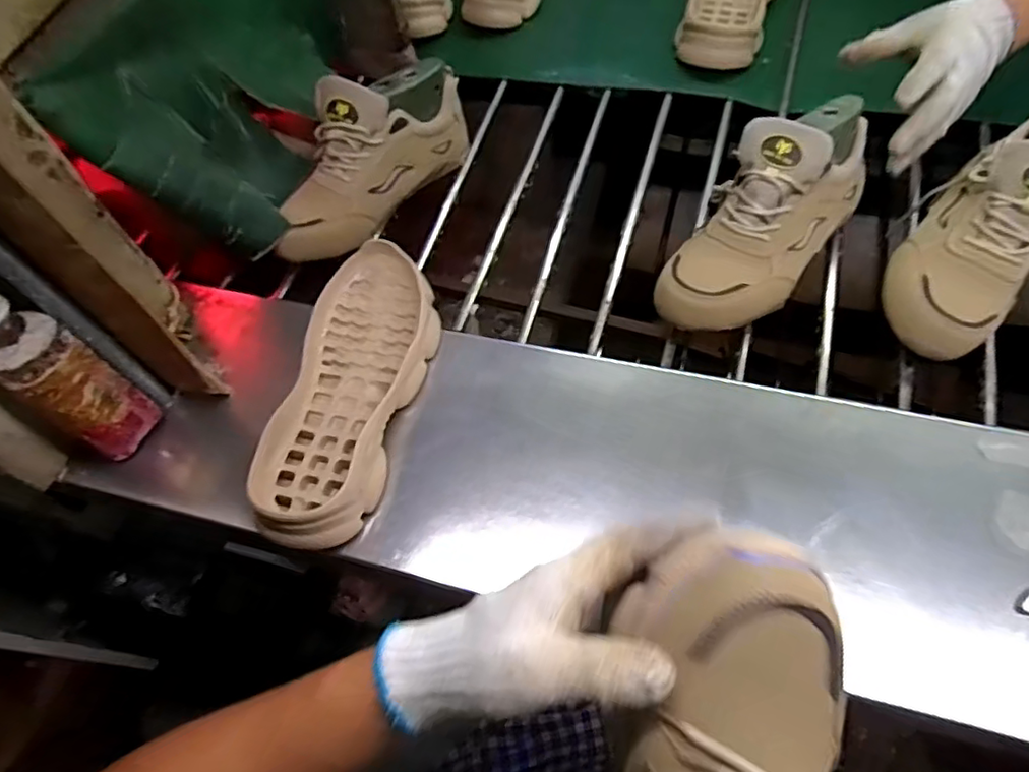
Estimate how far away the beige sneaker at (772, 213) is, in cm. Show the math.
Edges: (842, 96), (704, 331)
True size across the line of sight ≈ 25.4 cm
Size in pixels = √((842 − 704)² + (331 − 96)²) = 273 px
Focal length ≈ 610 px
Depth = focal length × true size / size in pixels = 610 × 25.4 / 273 = 56.8 cm
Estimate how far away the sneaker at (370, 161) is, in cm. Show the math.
Edges: (339, 75), (339, 257)
True size across the line of sight ≈ 20.0 cm
Size in pixels = 257 − 75 = 182 px
Depth = focal length × true size / size in pixels = 610 × 20.0 / 182 = 67.0 cm
